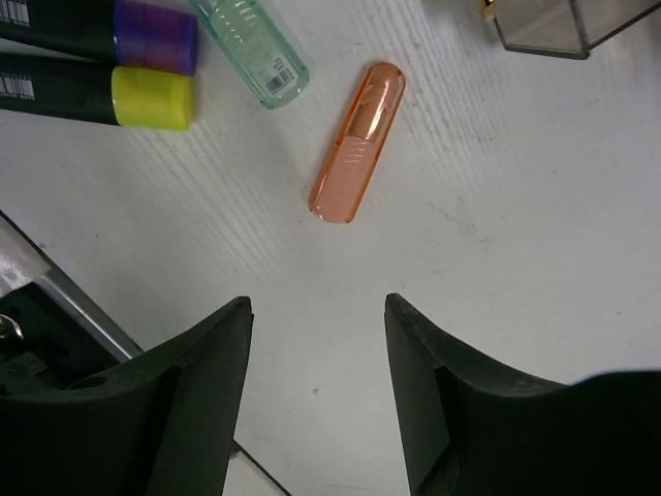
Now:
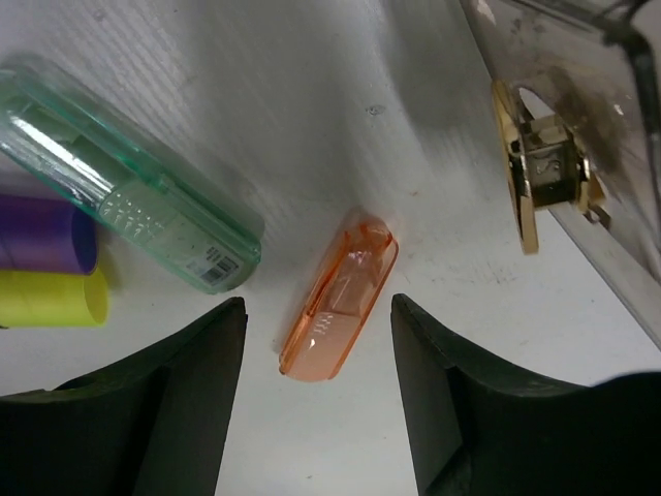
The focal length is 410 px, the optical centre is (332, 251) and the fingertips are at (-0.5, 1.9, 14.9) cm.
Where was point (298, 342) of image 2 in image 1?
[326, 173]
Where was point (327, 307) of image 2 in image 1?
[352, 132]
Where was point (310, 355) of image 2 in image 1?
[334, 188]
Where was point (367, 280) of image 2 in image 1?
[383, 107]
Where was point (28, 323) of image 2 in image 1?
[137, 123]
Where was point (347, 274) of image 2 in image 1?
[369, 98]
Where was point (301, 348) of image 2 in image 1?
[327, 179]
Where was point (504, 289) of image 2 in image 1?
[485, 150]
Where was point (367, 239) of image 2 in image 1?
[384, 71]
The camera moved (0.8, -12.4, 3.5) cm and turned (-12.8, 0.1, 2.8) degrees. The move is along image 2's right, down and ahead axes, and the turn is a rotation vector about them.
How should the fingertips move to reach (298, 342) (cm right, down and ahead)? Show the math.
In image 1: (326, 173)
Lens distortion: small
Without the rotation = (326, 173) rotated by (12.8, -0.1, -2.8) degrees = (318, 73)
Disparity in y = 73 - 342 = -269 px
Pixels from centre = 73 - 251 = -178 px
Depth = (focal length × move down - pixels from centre × move ahead) / disparity = (410 × (-12.4) - (-178) × 3.5) / (-269) = (-5084 - (-623)) / (-269) = -4461 / (-269) = 16.6 cm
Right of the camera = (x - centre x) × depth / focal length = (298 - 332) × 16.6 / 410 = -1.4 cm
Down from the camera = (y - centre y) × depth / focal length = (342 - 251) × 16.6 / 410 = 3.7 cm
Offset = (right, down, depth) - fingertips = (-1.4, 3.7, 16.6) - (-0.5, 1.9, 14.9) = (-0.9, 1.8, 1.7) cm
If I closed now, would that point be between the fingertips? no
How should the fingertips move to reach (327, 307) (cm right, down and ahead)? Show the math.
In image 1: (352, 132)
Lens distortion: small
Without the rotation = (352, 132) rotated by (12.8, -0.1, -2.8) degrees = (344, 23)
Disparity in y = 23 - 307 = -284 px
Pixels from centre = 23 - 251 = -228 px
Depth = (focal length × move down - pixels from centre × move ahead) / disparity = (410 × (-12.4) - (-228) × 3.5) / (-284) = (-5084 - (-798)) / (-284) = -4286 / (-284) = 15.1 cm
Right of the camera = (x - centre x) × depth / focal length = (327 - 332) × 15.1 / 410 = -0.2 cm
Down from the camera = (y - centre y) × depth / focal length = (307 - 251) × 15.1 / 410 = 2.1 cm
Offset = (right, down, depth) - fingertips = (-0.2, 2.1, 15.1) - (-0.5, 1.9, 14.9) = (0.3, 0.2, 0.2) cm
If I closed now, would that point be between the fingertips? yes
